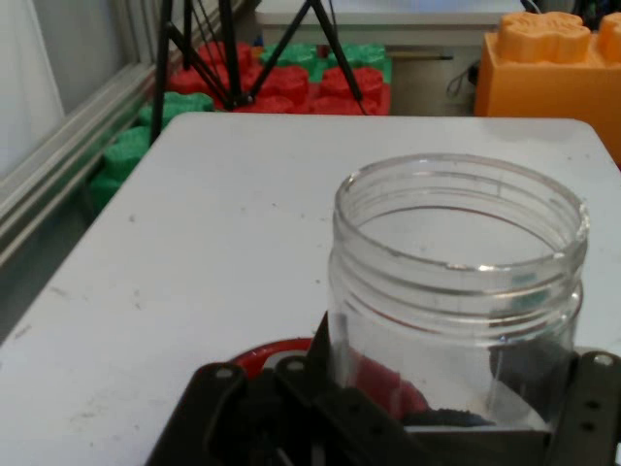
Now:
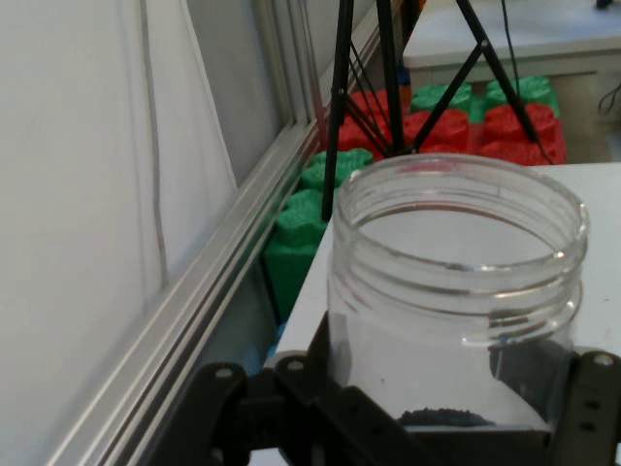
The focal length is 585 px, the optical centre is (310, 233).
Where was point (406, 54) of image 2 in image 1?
[258, 10]
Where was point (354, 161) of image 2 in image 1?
[193, 105]
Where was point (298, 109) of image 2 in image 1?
[142, 49]
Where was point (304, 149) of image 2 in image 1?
[144, 89]
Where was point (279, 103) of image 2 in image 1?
[123, 41]
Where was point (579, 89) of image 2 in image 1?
[434, 73]
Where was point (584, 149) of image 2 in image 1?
hidden
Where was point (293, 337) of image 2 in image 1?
[89, 246]
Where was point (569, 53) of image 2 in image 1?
[404, 26]
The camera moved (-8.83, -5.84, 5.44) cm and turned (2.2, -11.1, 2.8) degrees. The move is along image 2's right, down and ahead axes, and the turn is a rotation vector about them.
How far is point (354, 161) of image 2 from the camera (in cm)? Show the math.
In image 1: (193, 105)
Lens distortion: small
With the camera's turn undone = (193, 105) rotated by (-2.2, 11.1, -2.8) degrees = (303, 134)
Shift in x = 303 - 354 = -51 px
Pixels from centre = 303 - 310 = -7 px
Depth = (focal length × move right - pixels from centre × move ahead) / shift = (585 × (-8.83) - (-7) × 5.44) / (-51) = (-5165.55 - (-38.08)) / (-51) = -5127.47 / (-51) = 100.5 cm
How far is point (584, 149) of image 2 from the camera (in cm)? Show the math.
In image 1: hidden, so can't triangulate
Estimated depth ≈ 190.9 cm
